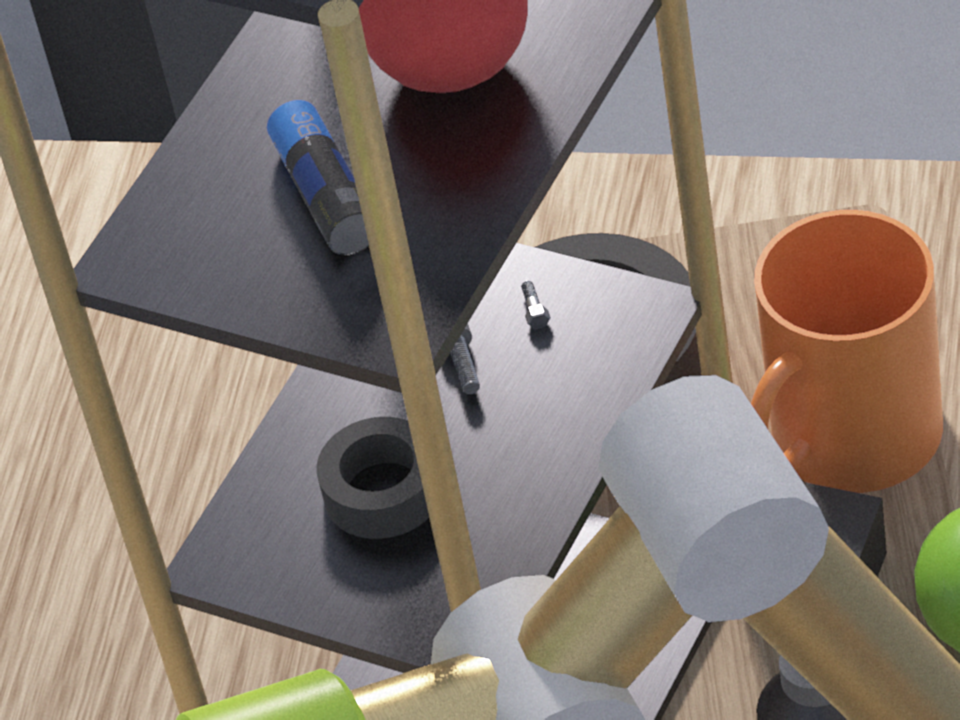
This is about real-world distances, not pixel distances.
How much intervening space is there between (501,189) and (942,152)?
6.180 ft

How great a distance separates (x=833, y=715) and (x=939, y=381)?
25.2 cm

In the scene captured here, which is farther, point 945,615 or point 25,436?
point 25,436

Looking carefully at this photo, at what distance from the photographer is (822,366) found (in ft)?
5.613

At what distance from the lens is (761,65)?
3351mm

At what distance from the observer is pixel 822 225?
175.2 cm

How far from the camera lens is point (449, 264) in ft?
4.547

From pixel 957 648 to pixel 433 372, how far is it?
430 mm

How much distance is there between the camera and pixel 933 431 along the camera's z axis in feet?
5.817

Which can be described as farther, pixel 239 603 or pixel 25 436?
pixel 25 436

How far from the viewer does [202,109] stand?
1461mm

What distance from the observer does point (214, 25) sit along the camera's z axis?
2.939 metres

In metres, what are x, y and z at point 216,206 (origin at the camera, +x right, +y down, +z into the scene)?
(-0.102, -0.059, 1.423)

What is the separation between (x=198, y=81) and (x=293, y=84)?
1.448 m

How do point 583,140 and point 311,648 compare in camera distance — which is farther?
point 583,140

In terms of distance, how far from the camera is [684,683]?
171.2 cm

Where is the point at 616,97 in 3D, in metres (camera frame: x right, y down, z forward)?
(0.124, -0.239, 3.348)
